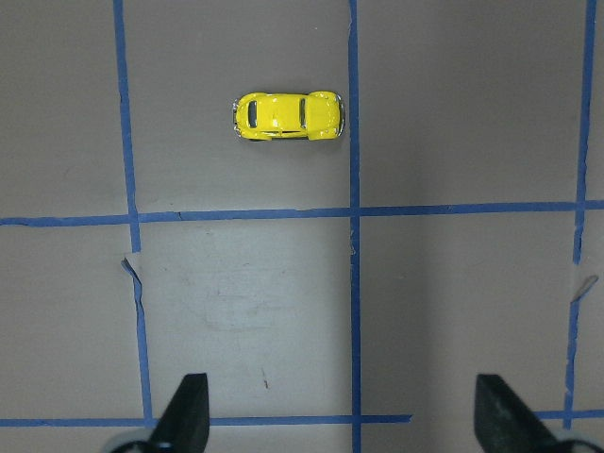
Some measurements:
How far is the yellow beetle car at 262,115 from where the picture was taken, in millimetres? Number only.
429
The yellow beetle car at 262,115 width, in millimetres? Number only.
43
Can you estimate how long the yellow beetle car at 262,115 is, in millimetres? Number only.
112
